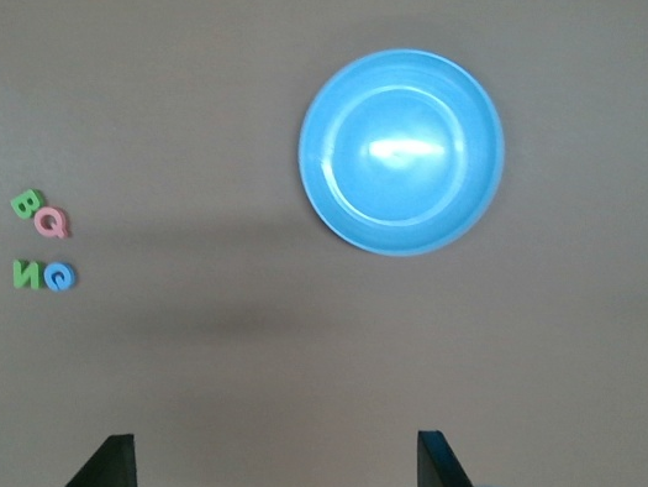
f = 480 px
The spot at pixel (20,258) and the blue plate at (400,151) sit about 17.2 in from each other.
The actual distance between the spot at pixel (249,100) and the spot at pixel (446,244) is close to 9.8 in.
The direct distance between the spot at pixel (196,435) and the spot at pixel (53,58) works out to 17.5 in.
In this image, the depth of the spot at pixel (196,435) is roughly 21.6 in.
The depth of the spot at pixel (249,100) is 19.6 in.
Straight-line distance, the spot at pixel (536,409) to the spot at pixel (103,31): 24.3 in.
